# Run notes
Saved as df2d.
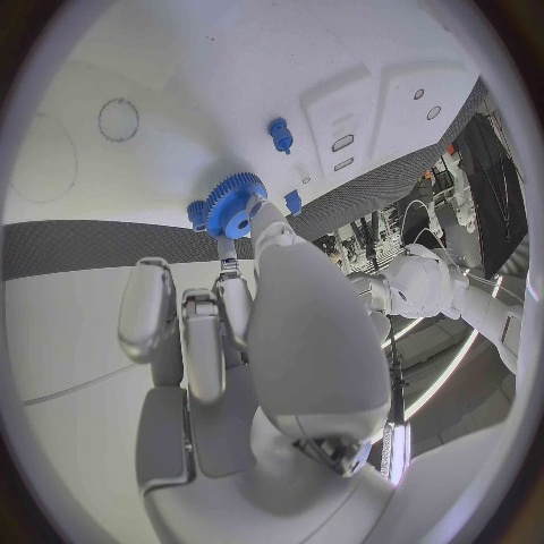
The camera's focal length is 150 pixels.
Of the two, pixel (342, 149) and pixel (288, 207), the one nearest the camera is pixel (342, 149).
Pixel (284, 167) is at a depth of 14.5 cm.
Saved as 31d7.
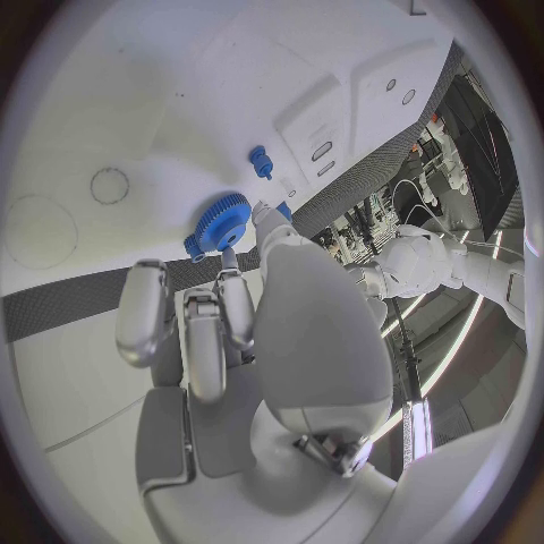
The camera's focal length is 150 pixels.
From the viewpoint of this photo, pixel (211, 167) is 9.7 cm away.
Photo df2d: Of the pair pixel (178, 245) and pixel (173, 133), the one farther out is pixel (178, 245).
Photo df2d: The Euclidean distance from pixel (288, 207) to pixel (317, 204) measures 11.4 cm.
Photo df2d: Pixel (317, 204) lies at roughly 28.2 cm from the camera.
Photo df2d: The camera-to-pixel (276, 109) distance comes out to 8.2 cm.
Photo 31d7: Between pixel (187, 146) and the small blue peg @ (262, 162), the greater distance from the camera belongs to the small blue peg @ (262, 162).
